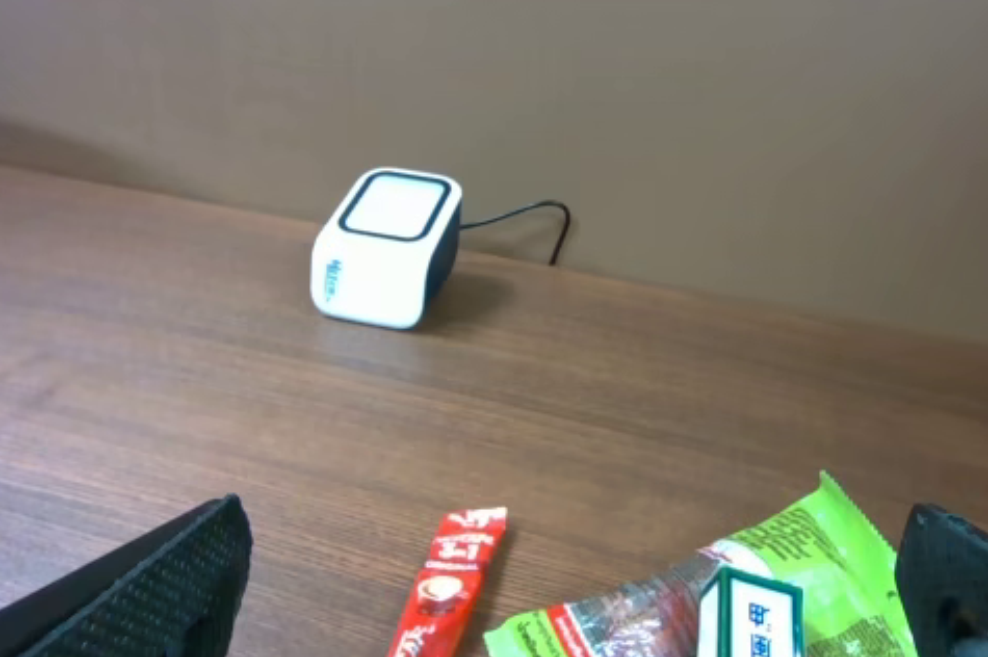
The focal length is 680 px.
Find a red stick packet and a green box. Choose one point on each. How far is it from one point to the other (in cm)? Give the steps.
Red stick packet: at (466, 539), depth ≈ 32.2 cm
Green box: at (749, 601), depth ≈ 24.0 cm
Gap in the image plane ≈ 11.4 cm
Depth gap = 32.2 - 24.0 = 8.2 cm
Straight-line distance = sqrt(gap in the image plane^2 + depth gap^2) = sqrt(11.4^2 + 8.2^2) = 14.0 cm
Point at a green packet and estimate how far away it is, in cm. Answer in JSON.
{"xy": [818, 547], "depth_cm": 28.9}
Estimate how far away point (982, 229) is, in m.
0.56
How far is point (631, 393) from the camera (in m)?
0.46
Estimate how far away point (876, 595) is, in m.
0.27
